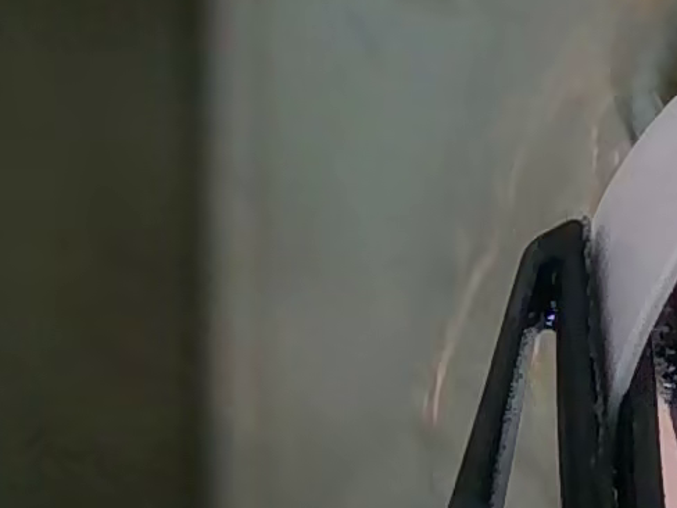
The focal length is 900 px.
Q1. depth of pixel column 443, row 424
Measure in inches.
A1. The camera is 15.5 inches from pixel column 443, row 424.

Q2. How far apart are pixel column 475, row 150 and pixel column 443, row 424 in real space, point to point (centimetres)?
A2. roughly 12.1 centimetres

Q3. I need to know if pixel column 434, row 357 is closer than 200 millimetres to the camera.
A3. no

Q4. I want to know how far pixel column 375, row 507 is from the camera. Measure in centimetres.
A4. Somewhere near 40.1 centimetres.

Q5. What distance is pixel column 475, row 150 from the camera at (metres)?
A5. I'd say 0.387 metres.

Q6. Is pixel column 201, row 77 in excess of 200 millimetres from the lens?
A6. yes

